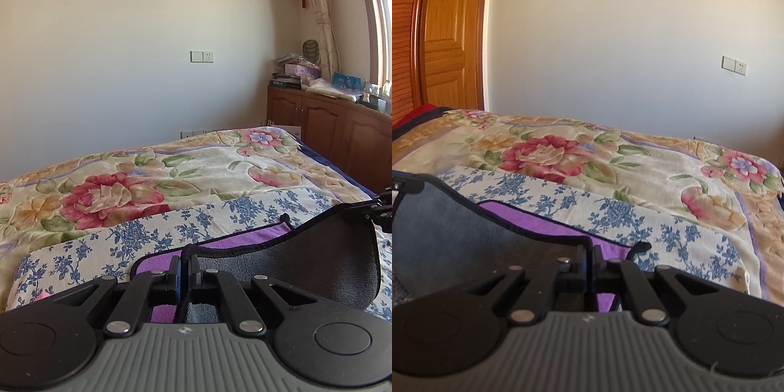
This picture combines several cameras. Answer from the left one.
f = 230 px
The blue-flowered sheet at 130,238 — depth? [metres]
0.365 m.
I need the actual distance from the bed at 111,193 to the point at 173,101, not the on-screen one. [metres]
1.101 m.
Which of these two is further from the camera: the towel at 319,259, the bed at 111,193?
The bed.
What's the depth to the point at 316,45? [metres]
1.349 m.
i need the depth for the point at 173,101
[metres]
1.435 m.
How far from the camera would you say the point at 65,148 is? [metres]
1.287 m.
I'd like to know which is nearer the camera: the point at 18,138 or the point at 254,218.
The point at 254,218.
